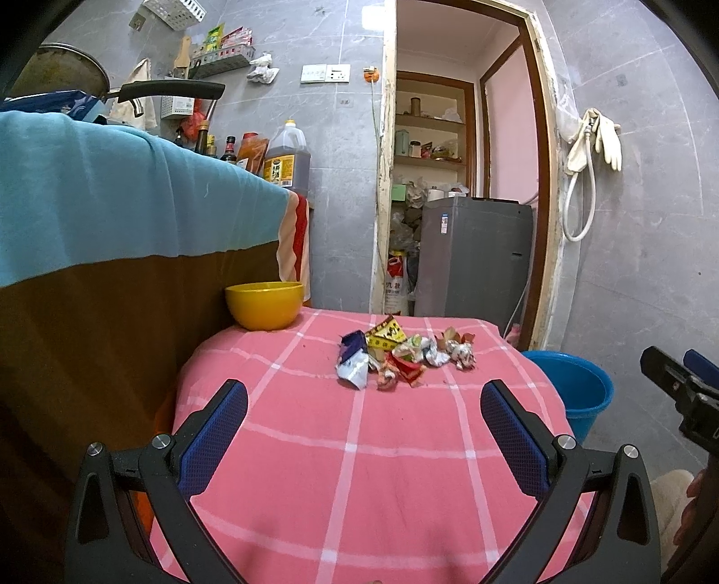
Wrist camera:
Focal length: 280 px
The pink checked tablecloth at (360, 472) appears at a camera distance of 183 mm.
The bucket at (580, 387) sits 471 mm from the camera.
The yellow bowl at (264, 304) has a depth from the camera of 388 mm.
In this image, the depth of point (432, 76) is roughly 1674 mm.
Seen from the camera, point (521, 172) lies at a depth of 1317 mm.
Between point (208, 432) and point (288, 292), the more distant from the lens is point (288, 292).
The distance between the lens and point (458, 123) is 1816 mm.
